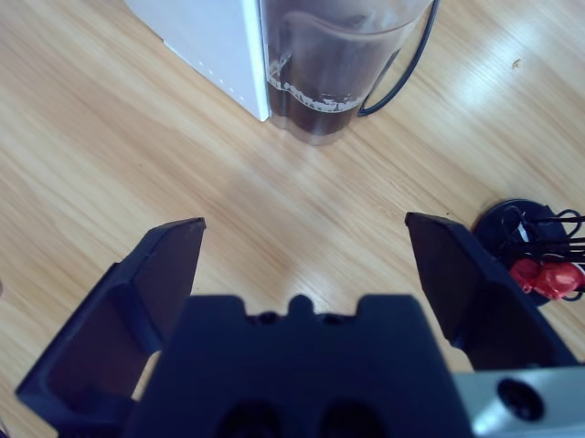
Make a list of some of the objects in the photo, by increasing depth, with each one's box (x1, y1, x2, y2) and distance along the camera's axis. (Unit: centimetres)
- clear plastic cup: [261, 0, 431, 145], 14.4 cm
- red object: [534, 262, 585, 300], 20.4 cm
- red object: [509, 258, 542, 294], 23.3 cm
- black wire stand: [473, 199, 585, 306], 26.6 cm
- black cable: [357, 0, 440, 117], 26.8 cm

